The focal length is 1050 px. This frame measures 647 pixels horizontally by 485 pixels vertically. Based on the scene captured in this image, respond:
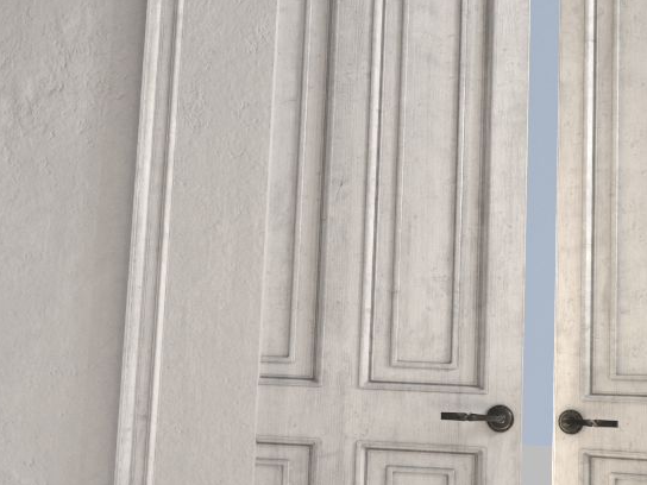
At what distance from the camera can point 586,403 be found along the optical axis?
11.1 feet

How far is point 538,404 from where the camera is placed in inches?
1703

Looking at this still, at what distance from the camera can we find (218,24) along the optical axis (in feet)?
11.1

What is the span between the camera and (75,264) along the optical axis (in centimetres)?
332

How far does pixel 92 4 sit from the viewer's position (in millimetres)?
3455

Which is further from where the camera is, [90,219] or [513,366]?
[90,219]

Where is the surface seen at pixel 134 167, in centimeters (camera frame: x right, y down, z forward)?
(-60, -24, 334)

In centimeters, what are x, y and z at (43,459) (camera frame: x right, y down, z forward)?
(-87, 67, 323)

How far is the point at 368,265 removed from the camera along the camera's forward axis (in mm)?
3209

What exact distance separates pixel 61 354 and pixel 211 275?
0.54m

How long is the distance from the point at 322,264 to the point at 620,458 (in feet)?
3.70

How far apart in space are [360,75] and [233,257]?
2.27ft

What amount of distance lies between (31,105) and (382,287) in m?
1.29

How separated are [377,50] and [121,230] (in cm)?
98

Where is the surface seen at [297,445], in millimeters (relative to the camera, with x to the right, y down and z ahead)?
(-77, 612, 3163)

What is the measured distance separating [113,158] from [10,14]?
623mm

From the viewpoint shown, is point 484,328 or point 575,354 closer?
point 484,328

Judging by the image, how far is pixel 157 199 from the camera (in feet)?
10.9

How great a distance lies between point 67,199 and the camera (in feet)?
11.0

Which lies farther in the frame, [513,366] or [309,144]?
[309,144]

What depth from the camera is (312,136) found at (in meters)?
3.32
